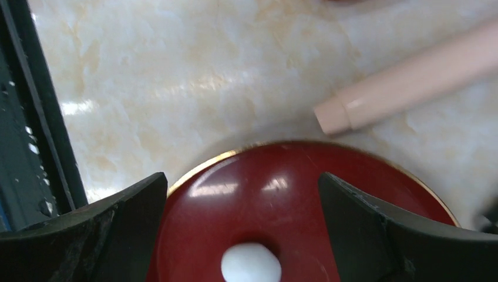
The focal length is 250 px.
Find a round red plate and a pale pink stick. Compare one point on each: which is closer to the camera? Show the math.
Round red plate: pixel (248, 201), depth ≈ 23.7 cm
Pale pink stick: pixel (436, 71), depth ≈ 17.0 cm
Comparison: 17.0 < 23.7
Answer: pale pink stick
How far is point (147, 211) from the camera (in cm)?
11.7
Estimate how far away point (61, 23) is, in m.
0.218
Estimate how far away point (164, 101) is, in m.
0.225
